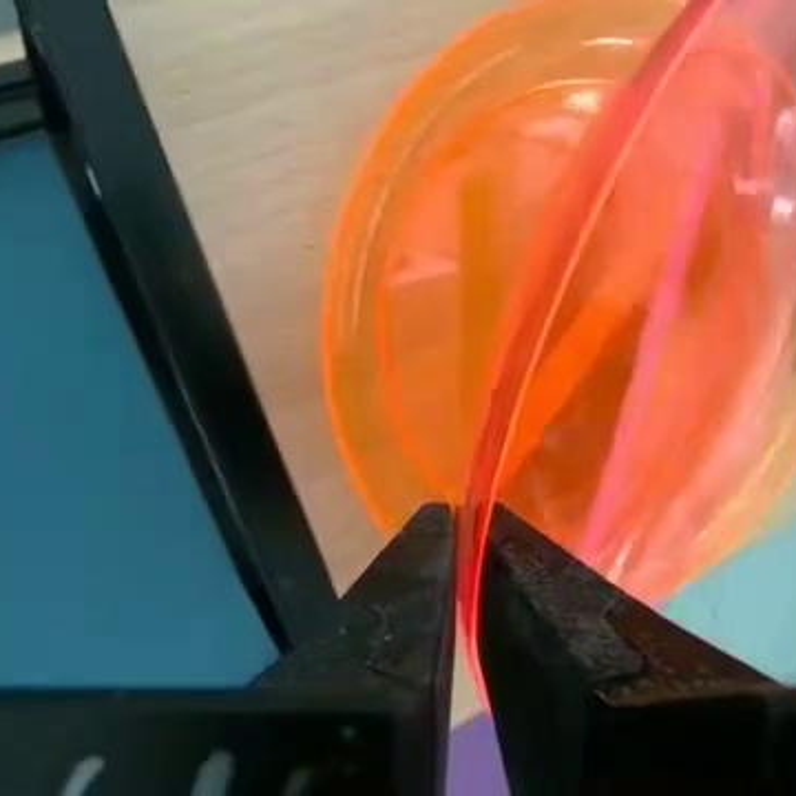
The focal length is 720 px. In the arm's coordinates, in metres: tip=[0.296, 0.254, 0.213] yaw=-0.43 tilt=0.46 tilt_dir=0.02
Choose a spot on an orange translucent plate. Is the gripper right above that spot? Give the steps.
Orange translucent plate: at (425, 288)
Going straight down, the gripper lands at: (353, 456)
Offset right in the picture: about 0.017 m
Offset up in the picture: about 0.037 m
Picture right, in the arm's axes = (cos(yaw), sin(yaw)) = (cos(-0.43), sin(-0.43)) = (0.909, -0.417)
Picture up, in the arm's axes = (-sin(yaw), cos(yaw)) = (0.417, 0.909)
Move = offset right * picture right + offset up * picture up = 0.017 * (0.909, -0.417) + 0.037 * (0.417, 0.909) = (0.031, 0.027) m
Goal = tip + move = (0.296, 0.254) + (0.031, 0.027) = (0.327, 0.281) m
Length of the move = sqrt(0.031^2 + 0.027^2) = 0.041 m
Lined up (within 0.02 m)? 0.041 >= 0.02, so no
